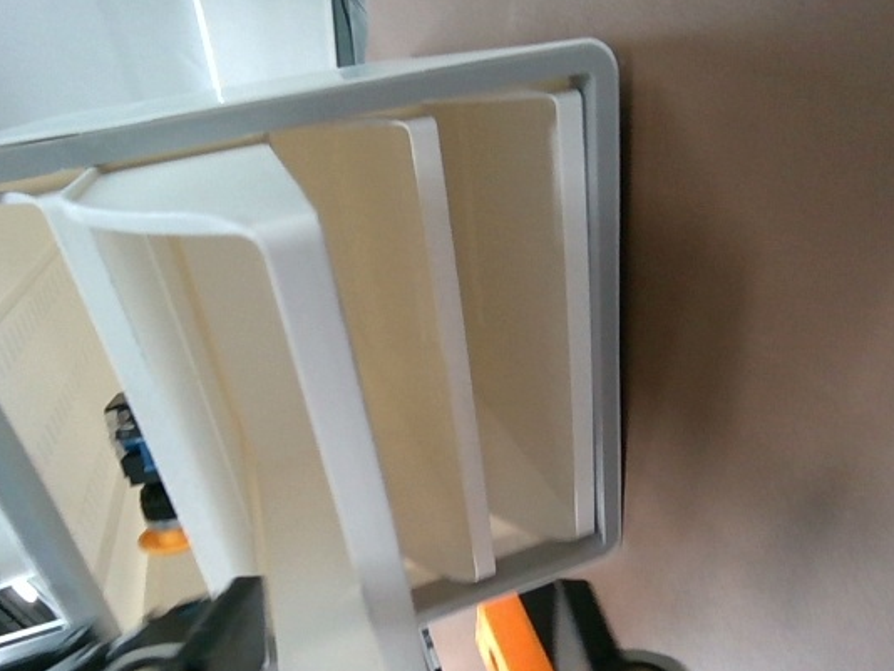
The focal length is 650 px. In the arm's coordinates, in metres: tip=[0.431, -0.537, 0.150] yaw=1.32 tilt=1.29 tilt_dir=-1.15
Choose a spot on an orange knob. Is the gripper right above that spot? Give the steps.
Orange knob: pixel (164, 541)
Going straight down, the gripper lands at: (879, 457)
Gap right in the picture ~ -0.149 m
Gap up in the picture ~ -0.119 m
Picture right, in the arm's axes = (cos(yaw), sin(yaw)) = (cos(1.32), sin(1.32)) = (0.248, 0.969)
Picture up, in the arm's axes = (-sin(yaw), cos(yaw)) = (-0.969, 0.248)
Move = gap right * picture right + gap up * picture up = -0.149 * (0.248, 0.969) + (-0.119) * (-0.969, 0.248) = (0.078, -0.174) m
New position = tip + move = (0.431, -0.537) + (0.078, -0.174) = (0.509, -0.711) m
Distance to move = sqrt(0.078**2 + (-0.174)**2) = 0.191 m
Lined up (within 0.02 m)? 0.191 >= 0.02, so no
